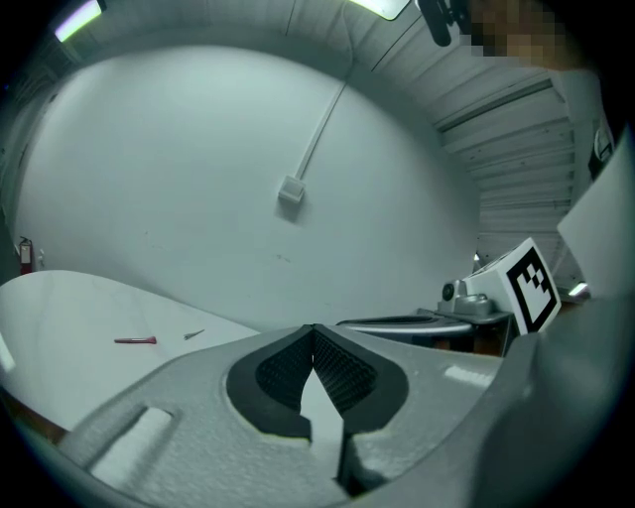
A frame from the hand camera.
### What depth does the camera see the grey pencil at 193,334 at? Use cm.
36

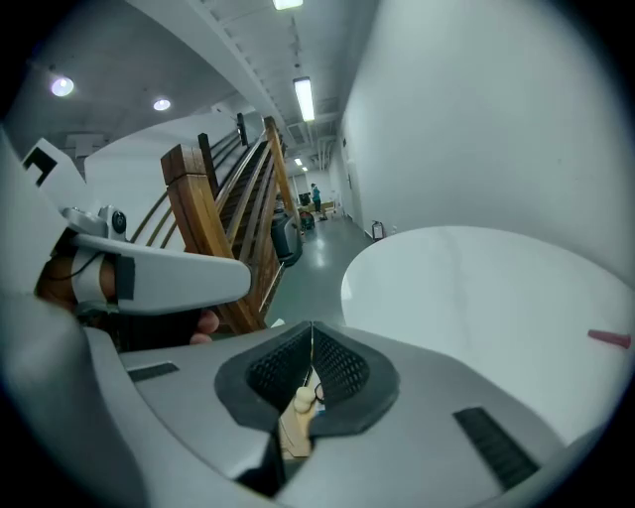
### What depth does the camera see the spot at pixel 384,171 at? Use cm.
128

